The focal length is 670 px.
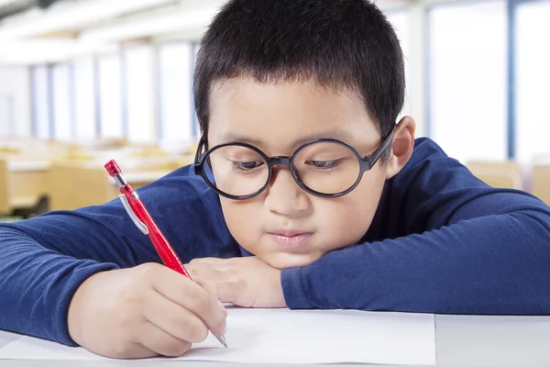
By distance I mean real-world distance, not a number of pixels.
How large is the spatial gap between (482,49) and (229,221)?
22.6ft

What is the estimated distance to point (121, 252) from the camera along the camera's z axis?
1134 millimetres

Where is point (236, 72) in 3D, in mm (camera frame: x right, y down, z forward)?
(-57, -162, 982)

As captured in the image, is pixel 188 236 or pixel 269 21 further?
pixel 188 236

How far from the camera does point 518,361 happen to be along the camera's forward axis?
0.65 meters

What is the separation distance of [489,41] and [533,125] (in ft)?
3.34

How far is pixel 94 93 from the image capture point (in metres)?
16.2

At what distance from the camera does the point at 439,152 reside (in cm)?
134

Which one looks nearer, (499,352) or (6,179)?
(499,352)

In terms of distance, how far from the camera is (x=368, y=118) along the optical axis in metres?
0.98

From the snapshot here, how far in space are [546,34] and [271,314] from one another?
659cm

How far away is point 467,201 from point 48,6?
9097mm

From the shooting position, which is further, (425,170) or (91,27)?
(91,27)

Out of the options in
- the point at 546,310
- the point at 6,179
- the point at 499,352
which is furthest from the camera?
the point at 6,179

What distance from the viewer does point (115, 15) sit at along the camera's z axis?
978cm

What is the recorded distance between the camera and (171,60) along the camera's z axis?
12875 mm

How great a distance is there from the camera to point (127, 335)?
0.67 metres

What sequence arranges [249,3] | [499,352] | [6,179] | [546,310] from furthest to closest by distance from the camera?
1. [6,179]
2. [249,3]
3. [546,310]
4. [499,352]

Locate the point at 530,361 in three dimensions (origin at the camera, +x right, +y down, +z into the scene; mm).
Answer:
(248, 173, 656)

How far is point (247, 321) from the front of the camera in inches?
32.5

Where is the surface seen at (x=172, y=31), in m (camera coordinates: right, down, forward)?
(-1.86, -2.76, 12.30)

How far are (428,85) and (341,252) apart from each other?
23.8ft

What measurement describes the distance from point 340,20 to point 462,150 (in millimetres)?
7156
